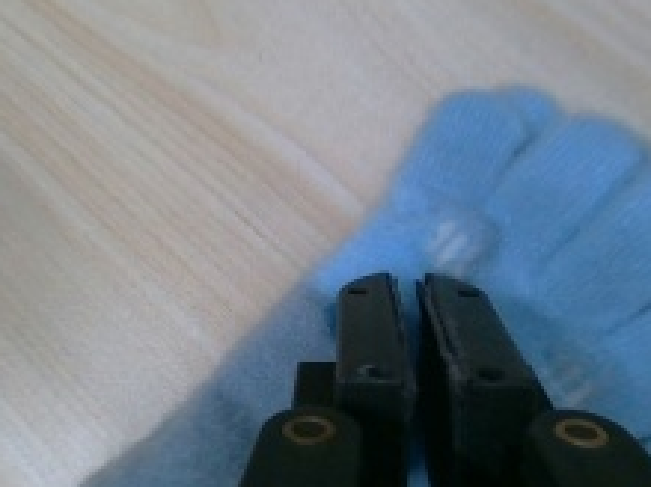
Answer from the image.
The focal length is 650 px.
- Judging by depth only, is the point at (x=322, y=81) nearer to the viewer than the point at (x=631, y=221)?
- no
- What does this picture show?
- A black two-jawed gripper is over a blue knitted glove lying on a pale wood-grain surface.
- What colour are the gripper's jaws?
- The gripper's jaws are black.
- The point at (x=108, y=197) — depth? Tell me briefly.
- 14.7 cm, roughly.
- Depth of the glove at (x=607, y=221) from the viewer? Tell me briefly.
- Looks like 9.7 cm.
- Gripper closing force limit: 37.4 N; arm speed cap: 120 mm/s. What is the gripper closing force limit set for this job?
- 37.4 N
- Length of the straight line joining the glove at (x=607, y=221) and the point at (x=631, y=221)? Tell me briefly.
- Roughly 0.3 cm in a straight line.
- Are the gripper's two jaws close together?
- Yes, they are.
